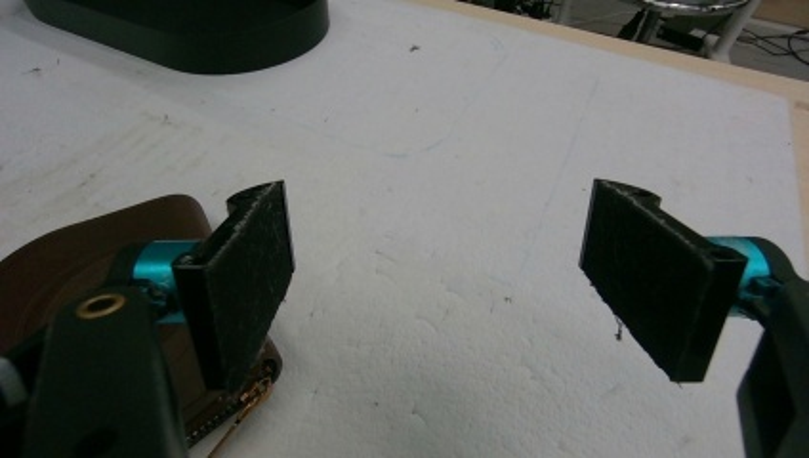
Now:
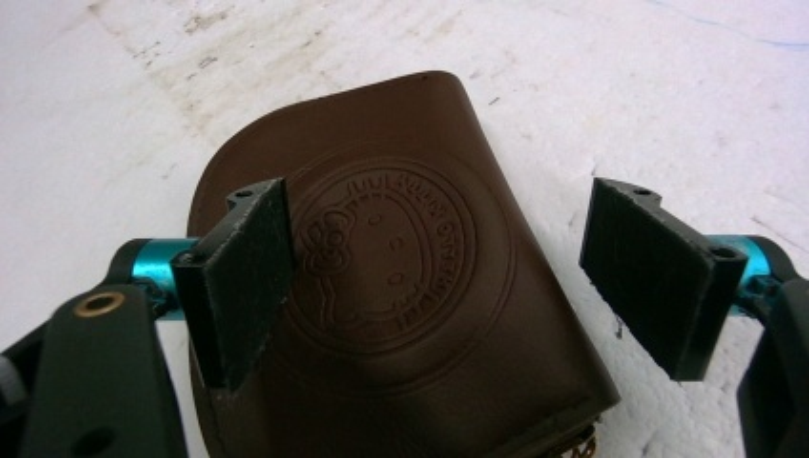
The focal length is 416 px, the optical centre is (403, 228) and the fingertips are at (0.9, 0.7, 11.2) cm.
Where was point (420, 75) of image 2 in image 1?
[162, 198]
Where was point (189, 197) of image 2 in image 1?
out of view
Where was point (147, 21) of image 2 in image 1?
out of view
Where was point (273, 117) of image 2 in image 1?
[48, 237]
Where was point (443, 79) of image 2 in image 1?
[180, 199]
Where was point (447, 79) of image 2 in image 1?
[183, 199]
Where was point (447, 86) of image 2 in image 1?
[183, 204]
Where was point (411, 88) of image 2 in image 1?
[154, 208]
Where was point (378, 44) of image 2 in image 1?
[143, 179]
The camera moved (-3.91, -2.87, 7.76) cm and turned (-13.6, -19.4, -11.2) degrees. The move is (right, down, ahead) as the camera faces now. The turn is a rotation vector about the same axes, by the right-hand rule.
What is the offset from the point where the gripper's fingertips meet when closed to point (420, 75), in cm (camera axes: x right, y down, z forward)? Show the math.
In image 1: (162, 198)
Lens distortion: small
With the camera's turn undone = (162, 198) rotated by (13.6, 19.4, 11.2) degrees = (335, 74)
Disparity in x = 335 - 420 = -85 px
Pixels from centre = 335 - 403 = -68 px
Depth = (focal length × move right - pixels from centre × move ahead) / disparity = (416 × (-3.91) - (-68) × 7.76) / (-85) = (-1626.56 - (-527.68)) / (-85) = -1098.88 / (-85) = 12.9 cm
Right of the camera = (x - centre x) × depth / focal length = (420 - 403) × 12.9 / 416 = 0.5 cm
Down from the camera = (y - centre y) × depth / focal length = (75 - 228) × 12.9 / 416 = -4.7 cm
Offset = (right, down, depth) - fingertips = (0.5, -4.7, 12.9) - (0.9, 0.7, 11.2) = (-0.4, -5.4, 1.7) cm
Between the fingers? no
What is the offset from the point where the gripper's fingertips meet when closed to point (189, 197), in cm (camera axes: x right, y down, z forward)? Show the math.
In image 1: out of view, so can't triangulate
Depth by eye ≈ 14.8 cm
Right of the camera = (x - centre x) × depth / focal length = (189 - 403) × 14.8 / 416 = -7.6 cm
Down from the camera = (y - centre y) × depth / focal length = (197 - 228) × 14.8 / 416 = -1.1 cm
Offset = (right, down, depth) - fingertips = (-7.6, -1.1, 14.8) - (0.9, 0.7, 11.2) = (-8.5, -1.8, 3.6) cm
Between the fingers? no
